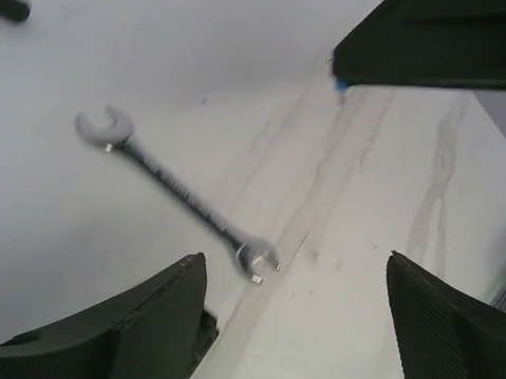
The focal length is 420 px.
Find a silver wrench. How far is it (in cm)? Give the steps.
Position in the image: (113, 138)
Endpoints: (105, 127), (276, 270)
Size in the image = √((276 - 105)² + (270 - 127)²) = 223 px
True size ≈ 15.8 cm
Distance from the camera = focal length · true size / size in the image = 420 · 15.8 / 223 = 29.8 cm
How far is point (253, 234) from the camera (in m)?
0.314
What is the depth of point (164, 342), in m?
0.106
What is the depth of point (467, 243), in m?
0.446
